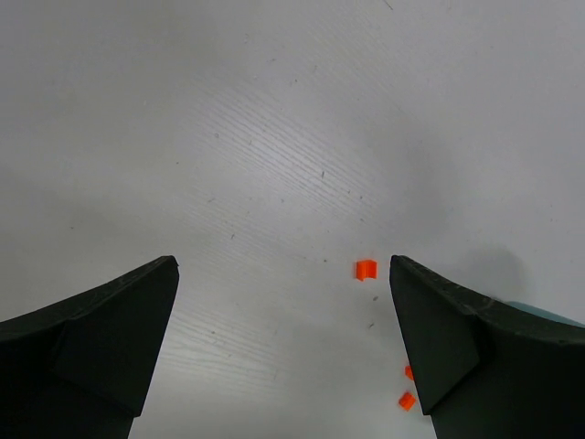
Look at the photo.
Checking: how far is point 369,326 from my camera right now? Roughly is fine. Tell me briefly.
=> Approximately 13in.
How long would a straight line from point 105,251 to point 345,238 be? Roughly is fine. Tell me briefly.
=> The distance is about 7in.
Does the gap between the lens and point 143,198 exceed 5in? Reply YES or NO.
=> YES
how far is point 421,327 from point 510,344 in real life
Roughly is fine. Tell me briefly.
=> ~2in
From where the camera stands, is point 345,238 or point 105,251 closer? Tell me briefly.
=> Point 105,251, it seems.
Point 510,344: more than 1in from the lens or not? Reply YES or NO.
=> YES
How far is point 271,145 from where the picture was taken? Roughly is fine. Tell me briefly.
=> I'd estimate 11in.
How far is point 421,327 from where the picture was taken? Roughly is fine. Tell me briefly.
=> It's 4in away.
